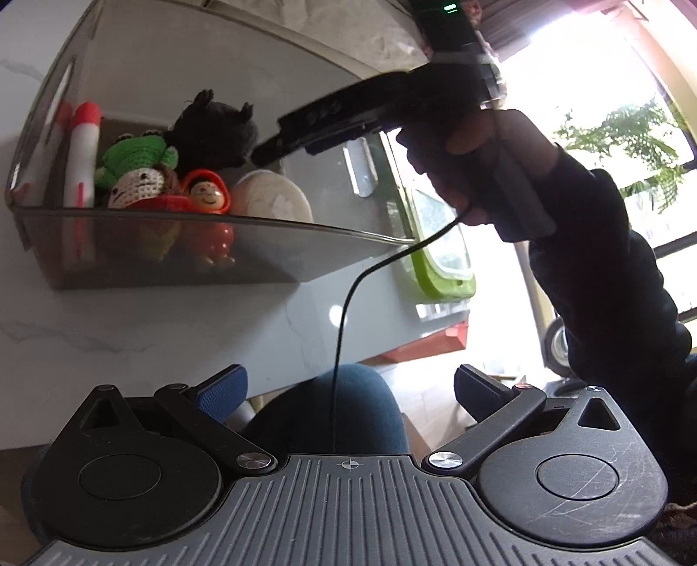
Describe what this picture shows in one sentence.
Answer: A person in dark sleeves holds a black handheld device with a cable over a clear bin of small toys and other items on a pale marbled table, with a black gripper in the foreground.
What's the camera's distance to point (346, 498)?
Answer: approx. 5.3 centimeters
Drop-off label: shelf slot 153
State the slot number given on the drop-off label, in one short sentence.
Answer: The slot number is 153.
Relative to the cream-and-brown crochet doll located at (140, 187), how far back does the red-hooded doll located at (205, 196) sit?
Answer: approx. 4.6 centimeters
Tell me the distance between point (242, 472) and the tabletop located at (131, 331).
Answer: approx. 21.5 centimeters
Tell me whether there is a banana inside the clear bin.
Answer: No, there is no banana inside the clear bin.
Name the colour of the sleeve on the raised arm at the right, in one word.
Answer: Black
